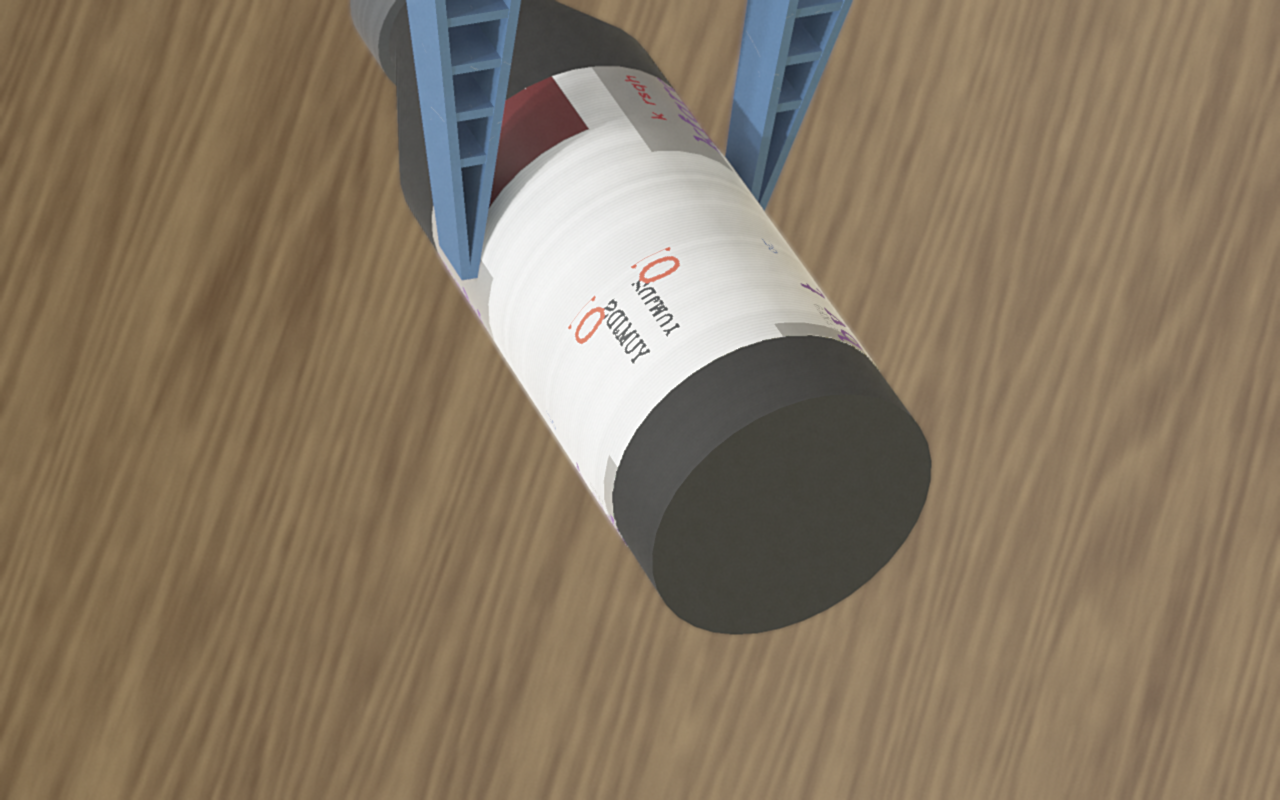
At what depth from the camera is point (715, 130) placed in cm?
194.2

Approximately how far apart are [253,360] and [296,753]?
0.505ft

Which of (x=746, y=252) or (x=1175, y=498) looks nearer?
(x=746, y=252)

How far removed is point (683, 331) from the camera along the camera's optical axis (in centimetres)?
78.4

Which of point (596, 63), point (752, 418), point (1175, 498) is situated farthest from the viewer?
point (1175, 498)

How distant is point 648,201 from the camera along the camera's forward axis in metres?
0.81

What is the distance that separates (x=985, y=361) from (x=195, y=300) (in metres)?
0.30

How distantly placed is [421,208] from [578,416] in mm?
64

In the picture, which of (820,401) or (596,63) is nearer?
(820,401)

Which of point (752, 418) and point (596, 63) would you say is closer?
point (752, 418)

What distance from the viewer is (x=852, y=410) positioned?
777mm

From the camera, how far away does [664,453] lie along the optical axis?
2.544 feet

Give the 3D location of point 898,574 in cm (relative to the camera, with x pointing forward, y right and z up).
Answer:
(189.1, 9.7, -6.6)

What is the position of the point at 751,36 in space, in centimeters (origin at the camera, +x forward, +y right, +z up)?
(82.6, 1.8, 6.0)

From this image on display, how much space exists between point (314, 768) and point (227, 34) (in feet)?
0.96

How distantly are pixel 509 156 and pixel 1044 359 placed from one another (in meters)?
1.11

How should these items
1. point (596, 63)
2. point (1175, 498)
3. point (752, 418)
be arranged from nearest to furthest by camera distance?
point (752, 418) → point (596, 63) → point (1175, 498)

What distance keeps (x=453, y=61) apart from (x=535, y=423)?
1.11m

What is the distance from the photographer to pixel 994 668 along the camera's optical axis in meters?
1.88

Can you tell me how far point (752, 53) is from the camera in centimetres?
82.7

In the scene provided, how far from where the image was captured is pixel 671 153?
816 mm

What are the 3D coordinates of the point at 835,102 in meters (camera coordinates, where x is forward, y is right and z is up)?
(1.947, 0.076, 0.115)

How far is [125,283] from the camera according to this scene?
6.278 feet
